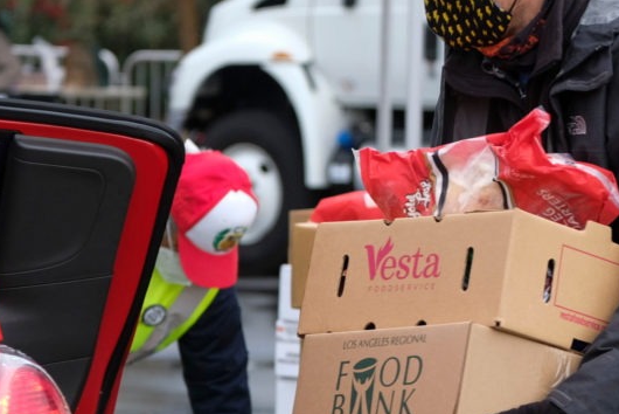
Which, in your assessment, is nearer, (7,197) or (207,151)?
(7,197)

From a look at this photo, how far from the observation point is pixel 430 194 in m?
6.11

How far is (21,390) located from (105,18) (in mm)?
59029

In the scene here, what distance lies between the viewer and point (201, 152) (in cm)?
926

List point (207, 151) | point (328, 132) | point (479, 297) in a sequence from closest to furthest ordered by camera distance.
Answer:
1. point (479, 297)
2. point (207, 151)
3. point (328, 132)

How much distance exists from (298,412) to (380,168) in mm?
460

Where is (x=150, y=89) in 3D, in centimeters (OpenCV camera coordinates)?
(-225, -166, 4864)

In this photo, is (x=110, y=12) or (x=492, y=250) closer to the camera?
(x=492, y=250)

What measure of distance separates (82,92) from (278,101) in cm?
1306

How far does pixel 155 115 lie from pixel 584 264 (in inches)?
1558

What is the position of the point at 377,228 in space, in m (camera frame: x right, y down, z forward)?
(0.12, 0.04, 6.11)

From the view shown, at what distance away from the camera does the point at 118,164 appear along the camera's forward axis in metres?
6.81

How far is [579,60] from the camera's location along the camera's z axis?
5869 millimetres

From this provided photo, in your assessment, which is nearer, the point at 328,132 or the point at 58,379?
the point at 58,379

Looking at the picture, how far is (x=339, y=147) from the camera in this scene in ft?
91.6

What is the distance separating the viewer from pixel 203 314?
977 cm

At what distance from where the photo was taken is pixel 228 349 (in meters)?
9.98

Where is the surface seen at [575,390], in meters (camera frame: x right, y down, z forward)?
(0.43, 0.29, 5.51)

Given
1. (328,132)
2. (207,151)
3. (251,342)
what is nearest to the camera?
(207,151)

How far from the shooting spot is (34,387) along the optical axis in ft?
17.8

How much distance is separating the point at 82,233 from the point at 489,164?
1.26m

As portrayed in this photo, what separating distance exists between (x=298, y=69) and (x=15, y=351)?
22368mm

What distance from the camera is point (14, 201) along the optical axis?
6.77 meters
